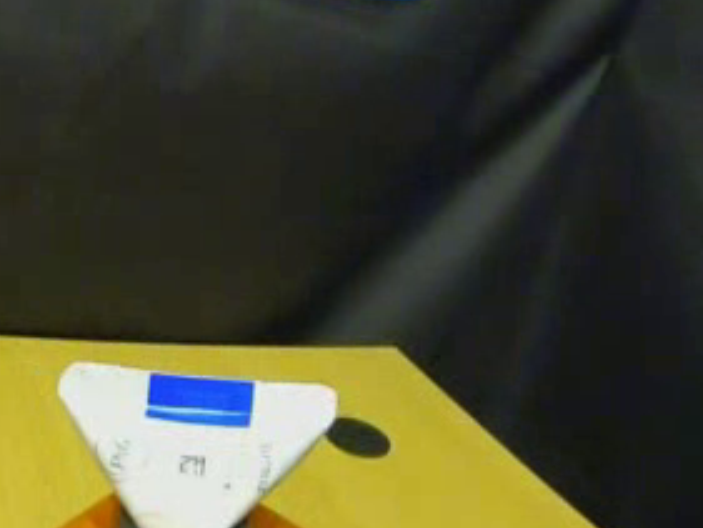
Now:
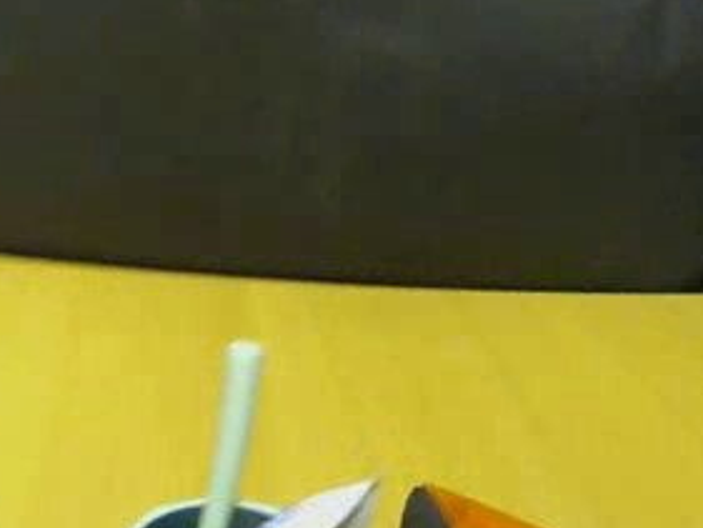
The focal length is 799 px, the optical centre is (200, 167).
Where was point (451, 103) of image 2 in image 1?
out of view
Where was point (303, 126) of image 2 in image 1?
out of view
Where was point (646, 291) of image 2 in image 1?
[185, 337]
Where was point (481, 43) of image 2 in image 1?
out of view
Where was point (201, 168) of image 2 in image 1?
out of view
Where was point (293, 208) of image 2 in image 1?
out of view
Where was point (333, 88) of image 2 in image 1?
out of view
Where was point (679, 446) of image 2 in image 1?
out of view
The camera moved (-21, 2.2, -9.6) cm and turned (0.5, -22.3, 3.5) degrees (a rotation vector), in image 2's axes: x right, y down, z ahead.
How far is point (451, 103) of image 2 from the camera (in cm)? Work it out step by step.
Same point in image 1: out of view, so can't triangulate
Depth ≈ 63.7 cm
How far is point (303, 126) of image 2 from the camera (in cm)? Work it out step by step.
Same point in image 1: out of view, so can't triangulate
Depth ≈ 63.3 cm
